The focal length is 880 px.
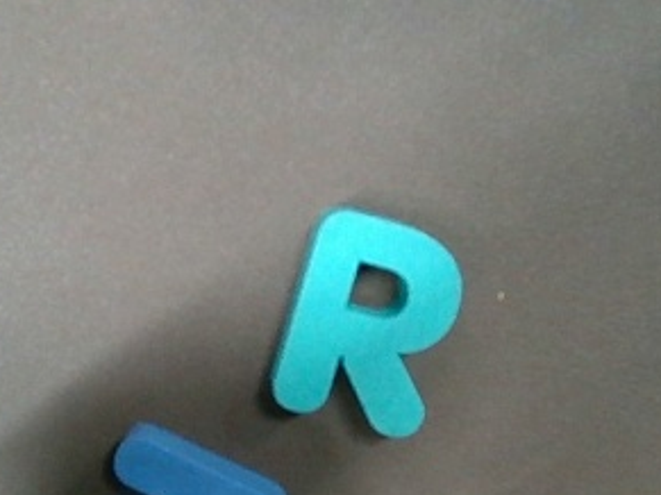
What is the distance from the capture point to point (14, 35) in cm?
13.8

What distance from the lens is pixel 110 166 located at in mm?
142

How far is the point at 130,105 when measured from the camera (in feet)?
0.46

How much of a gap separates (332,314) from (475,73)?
0.04 m

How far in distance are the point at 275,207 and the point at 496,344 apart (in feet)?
0.14

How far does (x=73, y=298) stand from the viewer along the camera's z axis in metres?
0.14

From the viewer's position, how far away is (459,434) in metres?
0.15

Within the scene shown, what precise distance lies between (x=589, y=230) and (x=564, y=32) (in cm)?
3.2

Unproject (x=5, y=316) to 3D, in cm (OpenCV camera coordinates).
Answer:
(-5.5, 1.2, 14.4)

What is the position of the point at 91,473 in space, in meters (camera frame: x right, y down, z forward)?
(-0.042, 0.040, 0.150)

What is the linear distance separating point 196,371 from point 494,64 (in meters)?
0.07

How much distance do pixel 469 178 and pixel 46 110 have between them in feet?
0.23

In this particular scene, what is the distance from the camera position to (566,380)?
0.15 metres

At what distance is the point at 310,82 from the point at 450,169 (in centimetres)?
2.7

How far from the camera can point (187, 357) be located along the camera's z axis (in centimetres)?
14.8

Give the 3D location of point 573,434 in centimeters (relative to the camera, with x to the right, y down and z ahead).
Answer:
(4.2, 3.3, 15.5)

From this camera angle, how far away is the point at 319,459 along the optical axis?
0.500 ft

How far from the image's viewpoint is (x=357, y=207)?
147 mm
